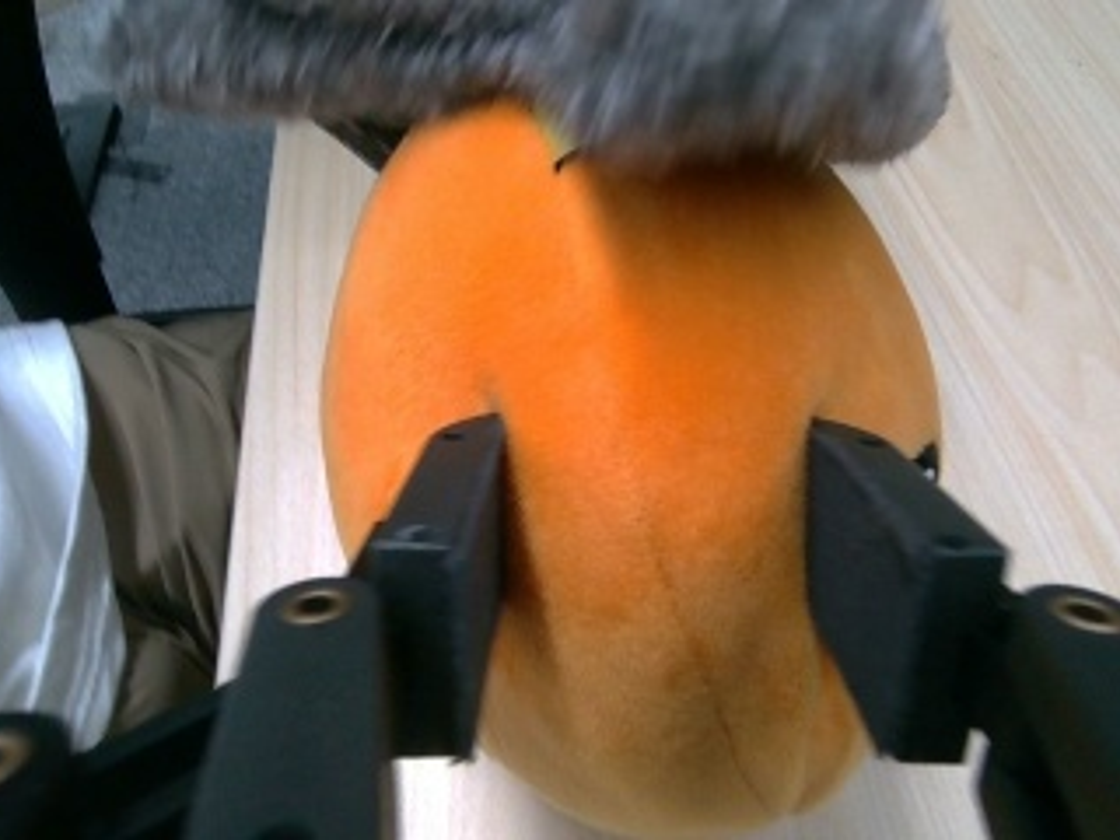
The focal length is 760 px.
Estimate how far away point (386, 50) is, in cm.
11.5
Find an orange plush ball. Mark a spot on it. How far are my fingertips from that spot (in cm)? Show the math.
Where the fingertips would meet: pixel (637, 464), depth ≈ 11.2 cm
Orange plush ball: pixel (666, 313), depth ≈ 8.9 cm
Ahead = object depth - fingertip depth = 8.9 - 11.2 = -2.3 cm
Right of the fingertips ≈ 0.2 cm
Down from the fingertips ≈ -1.9 cm
Straight-line distance = √(ahead² + right² + down²) = √((-2.3)² + 0.2² + (-1.9)²) = 3.0 cm
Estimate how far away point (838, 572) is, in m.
0.084
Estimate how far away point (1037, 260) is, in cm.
25.1
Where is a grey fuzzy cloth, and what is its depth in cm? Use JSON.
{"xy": [673, 82], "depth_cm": 9.1}
